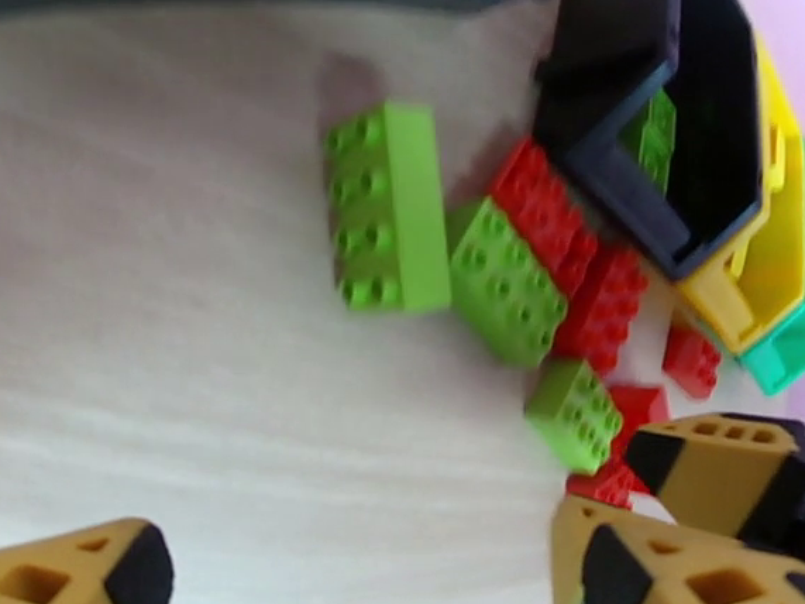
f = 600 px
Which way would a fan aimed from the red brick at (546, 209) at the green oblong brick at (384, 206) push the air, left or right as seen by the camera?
left
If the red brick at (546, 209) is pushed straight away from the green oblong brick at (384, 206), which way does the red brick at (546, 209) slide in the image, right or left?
right
